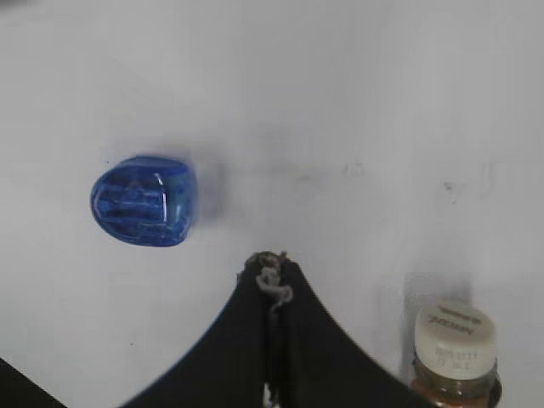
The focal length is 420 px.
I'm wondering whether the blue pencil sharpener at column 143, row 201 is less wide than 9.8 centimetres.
Yes
